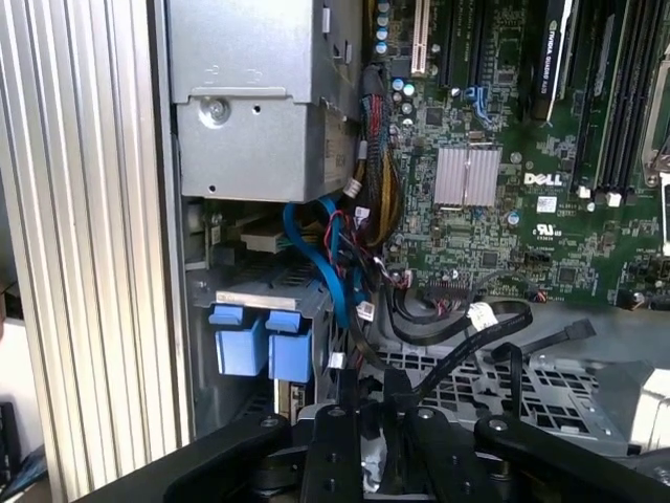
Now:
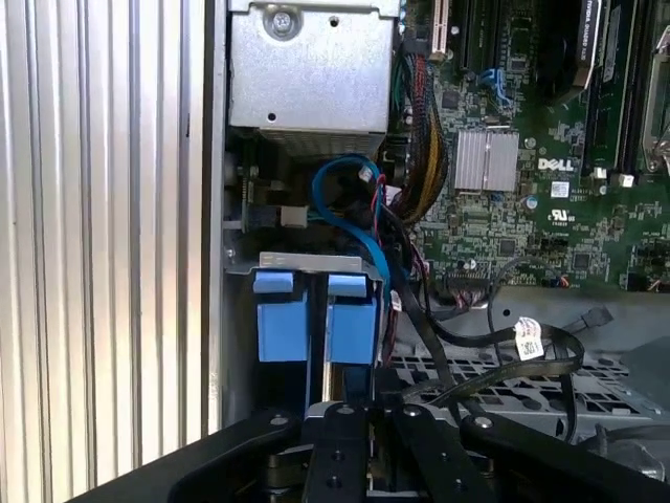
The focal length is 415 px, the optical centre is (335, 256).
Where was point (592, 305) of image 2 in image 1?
[576, 318]
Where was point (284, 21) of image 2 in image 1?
[217, 108]
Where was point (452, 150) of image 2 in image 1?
[434, 166]
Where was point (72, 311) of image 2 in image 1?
[120, 297]
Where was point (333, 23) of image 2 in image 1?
[256, 109]
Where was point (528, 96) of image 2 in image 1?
[513, 111]
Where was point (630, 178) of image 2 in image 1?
[617, 197]
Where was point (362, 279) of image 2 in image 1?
[297, 316]
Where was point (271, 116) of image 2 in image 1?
[212, 188]
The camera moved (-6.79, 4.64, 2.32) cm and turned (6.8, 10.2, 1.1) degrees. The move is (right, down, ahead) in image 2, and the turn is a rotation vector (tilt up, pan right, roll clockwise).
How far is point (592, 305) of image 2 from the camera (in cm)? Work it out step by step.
In image 1: (576, 318)
Lens distortion: small
Corrected for the turn = (576, 318) rotated by (-6.8, -10.2, -1.1) degrees = (491, 359)
Shift in x = 491 - 592 = -101 px
Pixels from centre = 491 - 335 = 156 px
Depth = (focal length * move right - pixels from centre * move ahead) / shift = (415 * (-6.79) - 156 * 2.32) / (-101) = (-2817.85 - 361.92) / (-101) = -3179.77 / (-101) = 31.5 cm
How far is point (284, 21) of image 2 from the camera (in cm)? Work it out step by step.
In image 1: (217, 108)
Lens distortion: small
Corrected for the turn = (217, 108) rotated by (-6.8, -10.2, -1.1) degrees = (135, 156)
Shift in x = 135 - 284 = -149 px
Pixels from centre = 135 - 335 = -200 px
Depth = (focal length * move right - pixels from centre * move ahead) / shift = (415 * (-6.79) - (-200) * 2.32) / (-149) = (-2817.85 - (-464)) / (-149) = -2353.85 / (-149) = 15.8 cm
